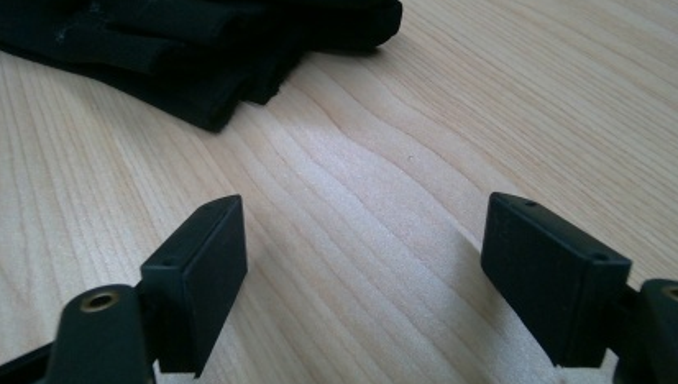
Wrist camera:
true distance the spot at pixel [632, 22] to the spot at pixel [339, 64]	0.138m
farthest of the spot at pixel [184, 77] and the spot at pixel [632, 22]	the spot at pixel [632, 22]
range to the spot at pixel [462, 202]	0.116m
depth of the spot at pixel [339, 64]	0.148m
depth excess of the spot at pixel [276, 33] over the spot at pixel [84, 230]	0.031m
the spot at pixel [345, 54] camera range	0.151m
